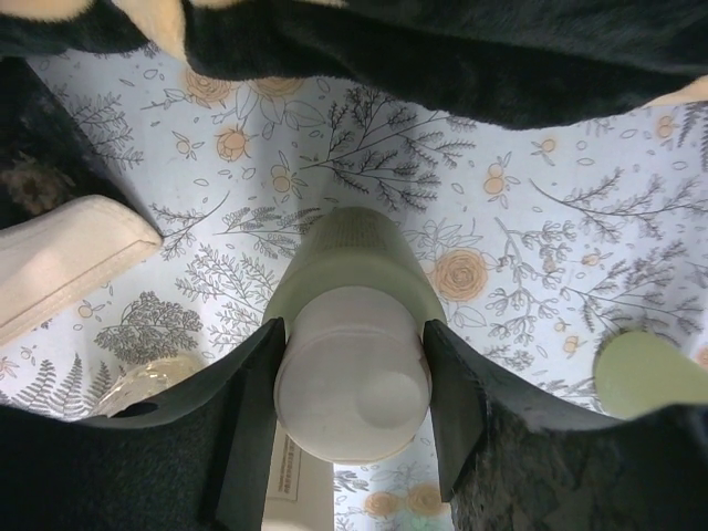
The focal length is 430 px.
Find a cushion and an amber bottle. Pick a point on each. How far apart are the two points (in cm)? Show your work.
Cushion: at (443, 56), depth ≈ 16.5 cm
Amber bottle: at (145, 382), depth ≈ 28.9 cm
Gap across the image ≈ 23.5 cm
Depth gap = 28.9 - 16.5 = 12.4 cm
Distance = sqrt(gap across the image^2 + depth gap^2) = sqrt(23.5^2 + 12.4^2) = 26.6 cm
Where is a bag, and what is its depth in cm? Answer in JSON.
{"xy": [66, 260], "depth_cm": 27.1}
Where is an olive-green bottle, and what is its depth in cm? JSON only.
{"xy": [354, 260], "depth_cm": 15.0}
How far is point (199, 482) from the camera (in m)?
0.066
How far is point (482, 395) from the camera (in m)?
0.081
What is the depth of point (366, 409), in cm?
12.0
